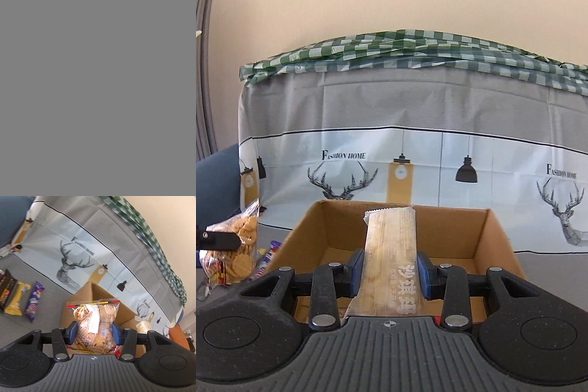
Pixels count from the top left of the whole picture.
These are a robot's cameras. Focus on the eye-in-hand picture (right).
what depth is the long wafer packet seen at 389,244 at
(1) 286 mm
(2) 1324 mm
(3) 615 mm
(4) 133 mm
(4)
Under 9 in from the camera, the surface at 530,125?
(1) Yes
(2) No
(2)
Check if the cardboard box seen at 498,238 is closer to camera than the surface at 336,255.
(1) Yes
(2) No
(1)
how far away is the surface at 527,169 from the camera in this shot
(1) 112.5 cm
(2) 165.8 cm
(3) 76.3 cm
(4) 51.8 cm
(4)
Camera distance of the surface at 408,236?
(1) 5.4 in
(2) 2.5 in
(1)
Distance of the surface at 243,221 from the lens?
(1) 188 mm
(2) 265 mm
(1)
